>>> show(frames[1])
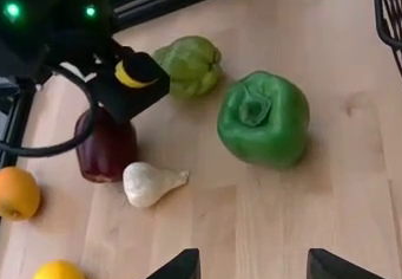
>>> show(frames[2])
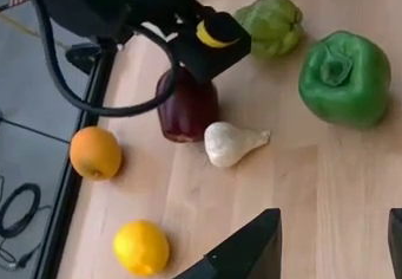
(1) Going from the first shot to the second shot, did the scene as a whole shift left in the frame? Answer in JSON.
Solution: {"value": "no"}
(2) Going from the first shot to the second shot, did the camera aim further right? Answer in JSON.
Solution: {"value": "no"}
